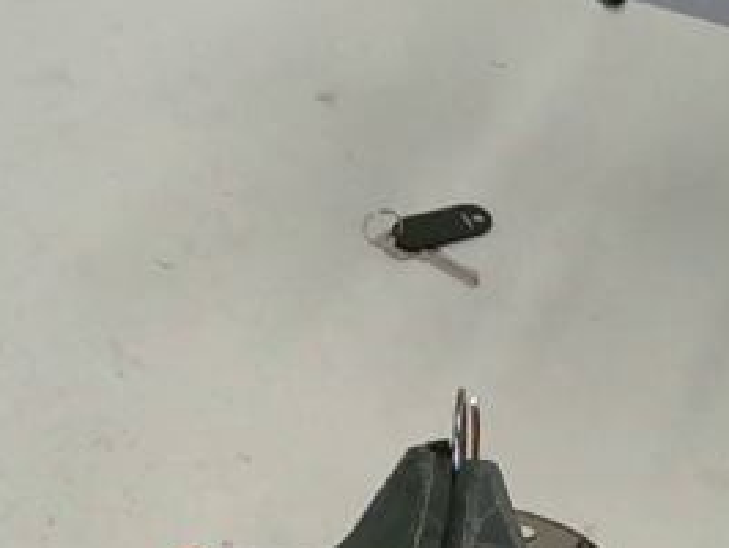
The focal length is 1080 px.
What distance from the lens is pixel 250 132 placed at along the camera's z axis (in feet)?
1.845

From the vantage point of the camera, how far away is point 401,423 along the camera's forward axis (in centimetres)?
42.1

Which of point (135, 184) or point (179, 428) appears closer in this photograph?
point (179, 428)

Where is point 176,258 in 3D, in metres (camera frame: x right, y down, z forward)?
(-0.082, -0.006, 0.495)

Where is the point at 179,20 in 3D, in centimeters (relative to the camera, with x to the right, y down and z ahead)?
(-10.3, -14.4, 64.3)

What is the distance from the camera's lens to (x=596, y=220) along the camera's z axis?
0.508 m

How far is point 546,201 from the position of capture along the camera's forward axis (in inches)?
20.44

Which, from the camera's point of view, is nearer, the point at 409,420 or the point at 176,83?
the point at 409,420

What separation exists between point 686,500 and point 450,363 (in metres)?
0.111

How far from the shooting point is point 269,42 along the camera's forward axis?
2.052 feet

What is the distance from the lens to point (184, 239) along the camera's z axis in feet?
1.655

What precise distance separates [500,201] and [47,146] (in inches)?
8.83

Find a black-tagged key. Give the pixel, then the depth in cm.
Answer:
(434, 234), 49.7 cm

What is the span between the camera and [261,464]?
0.409 meters

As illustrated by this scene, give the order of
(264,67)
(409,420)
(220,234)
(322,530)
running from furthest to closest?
(264,67)
(220,234)
(409,420)
(322,530)

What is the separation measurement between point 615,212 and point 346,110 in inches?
6.05

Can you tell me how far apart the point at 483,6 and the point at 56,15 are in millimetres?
246

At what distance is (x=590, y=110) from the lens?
573mm
